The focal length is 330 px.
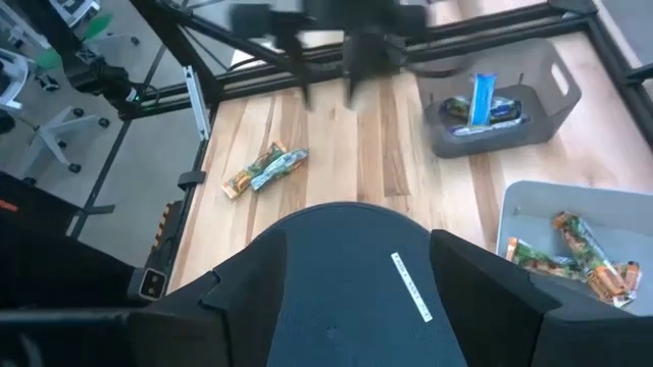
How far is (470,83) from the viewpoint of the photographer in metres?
0.54

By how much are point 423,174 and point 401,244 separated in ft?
0.39

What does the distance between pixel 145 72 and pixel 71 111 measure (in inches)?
23.74

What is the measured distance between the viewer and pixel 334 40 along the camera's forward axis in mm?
745

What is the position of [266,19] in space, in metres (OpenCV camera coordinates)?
(-0.050, -0.137, 0.270)

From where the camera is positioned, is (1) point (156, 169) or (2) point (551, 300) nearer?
(2) point (551, 300)

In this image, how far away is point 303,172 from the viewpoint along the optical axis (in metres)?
0.58

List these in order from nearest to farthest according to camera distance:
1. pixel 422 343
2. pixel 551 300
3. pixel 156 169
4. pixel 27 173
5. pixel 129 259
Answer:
1. pixel 551 300
2. pixel 422 343
3. pixel 129 259
4. pixel 156 169
5. pixel 27 173

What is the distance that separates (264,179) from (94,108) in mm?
2657

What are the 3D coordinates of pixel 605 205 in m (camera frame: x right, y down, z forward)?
(0.313, 0.022, 0.368)

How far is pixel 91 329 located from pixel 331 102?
2.120 ft

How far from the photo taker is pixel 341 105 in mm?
642

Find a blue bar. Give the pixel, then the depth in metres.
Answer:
(480, 100), 0.506 metres

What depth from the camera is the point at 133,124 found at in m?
2.29

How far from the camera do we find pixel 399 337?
407 mm

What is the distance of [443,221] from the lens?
0.47m

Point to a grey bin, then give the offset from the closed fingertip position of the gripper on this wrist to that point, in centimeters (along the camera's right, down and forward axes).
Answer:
(501, 107), offset (25.5, -13.8, 39.3)

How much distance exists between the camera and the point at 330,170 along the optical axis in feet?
1.87

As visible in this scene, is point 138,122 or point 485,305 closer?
point 485,305
